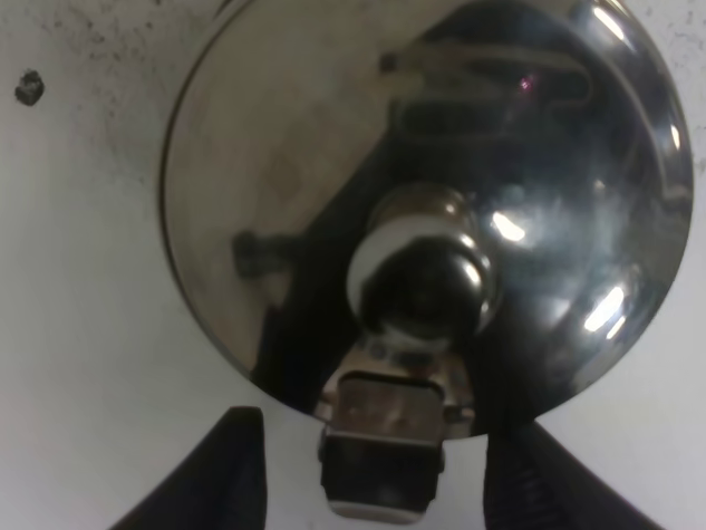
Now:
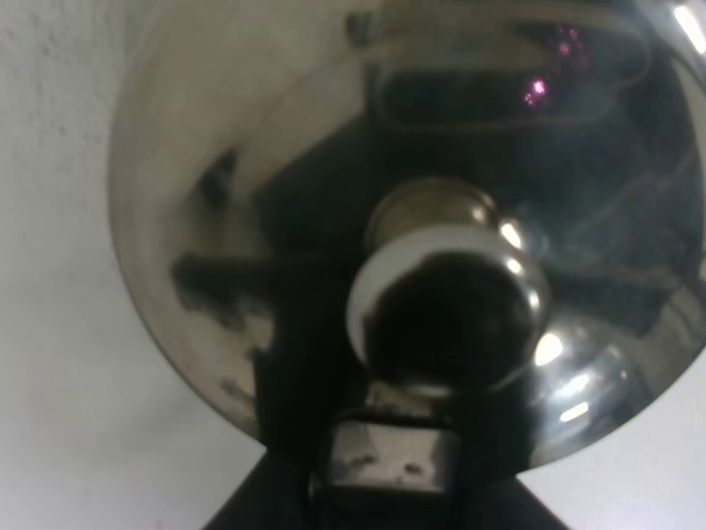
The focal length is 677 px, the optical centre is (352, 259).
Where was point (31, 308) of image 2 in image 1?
[151, 342]
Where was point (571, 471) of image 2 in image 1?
[698, 381]
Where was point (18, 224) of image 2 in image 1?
[121, 270]
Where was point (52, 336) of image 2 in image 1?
[174, 363]
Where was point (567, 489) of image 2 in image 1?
[699, 401]
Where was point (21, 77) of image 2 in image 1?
[92, 139]
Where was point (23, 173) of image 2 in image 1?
[115, 223]
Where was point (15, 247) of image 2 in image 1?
[123, 291]
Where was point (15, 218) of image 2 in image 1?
[117, 265]
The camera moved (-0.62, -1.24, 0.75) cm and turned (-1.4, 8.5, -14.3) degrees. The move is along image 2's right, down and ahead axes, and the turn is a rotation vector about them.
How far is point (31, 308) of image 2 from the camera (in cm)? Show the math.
Same point in image 1: (151, 342)
Lens distortion: small
With the camera's turn undone = (151, 342) rotated by (1.4, -8.5, 14.3) degrees = (24, 262)
Parallax in y = 262 - 308 = -46 px
Pixels from centre = 262 - 259 = 3 px
Depth = (focal length * move down - pixels from centre * move ahead) / parallax = (677 * (-1.24) - 3 * 0.75) / (-46) = (-839.48 - 2.25) / (-46) = -841.73 / (-46) = 18.3 cm
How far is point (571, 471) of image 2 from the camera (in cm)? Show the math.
Same point in image 1: (698, 381)
Lens distortion: small
With the camera's turn undone = (698, 381) rotated by (1.4, -8.5, 14.3) degrees = (544, 422)
Parallax in y = 422 - 471 = -49 px
Pixels from centre = 422 - 259 = 163 px
Depth = (focal length * move down - pixels from centre * move ahead) / parallax = (677 * (-1.24) - 163 * 0.75) / (-49) = (-839.48 - 122.25) / (-49) = -961.73 / (-49) = 19.6 cm
